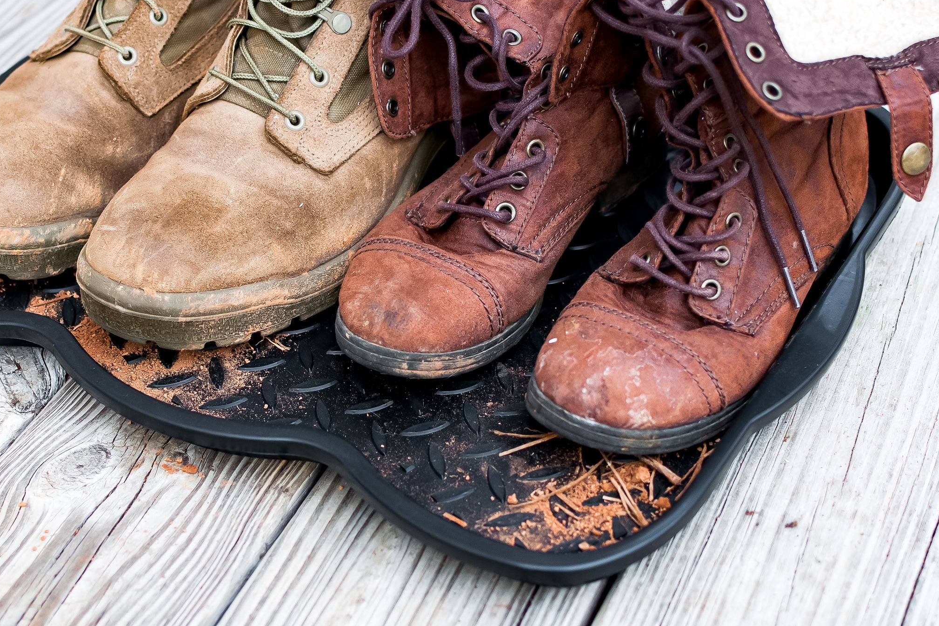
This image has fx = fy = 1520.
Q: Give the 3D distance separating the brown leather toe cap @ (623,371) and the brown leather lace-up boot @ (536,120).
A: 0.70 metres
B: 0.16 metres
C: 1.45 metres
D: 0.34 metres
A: B: 0.16 metres
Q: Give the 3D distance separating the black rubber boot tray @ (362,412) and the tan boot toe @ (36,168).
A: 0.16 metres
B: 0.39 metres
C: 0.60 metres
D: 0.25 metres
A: D: 0.25 metres
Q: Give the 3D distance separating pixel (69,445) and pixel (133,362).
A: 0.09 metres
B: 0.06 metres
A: B: 0.06 metres
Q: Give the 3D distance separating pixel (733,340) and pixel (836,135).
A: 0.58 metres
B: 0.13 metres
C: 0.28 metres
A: B: 0.13 metres
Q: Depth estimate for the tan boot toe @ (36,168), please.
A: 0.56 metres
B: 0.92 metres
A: B: 0.92 metres
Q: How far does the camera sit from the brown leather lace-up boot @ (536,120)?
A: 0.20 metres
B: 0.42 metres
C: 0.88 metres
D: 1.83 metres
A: C: 0.88 metres
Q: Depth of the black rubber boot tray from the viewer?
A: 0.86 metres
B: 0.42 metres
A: A: 0.86 metres
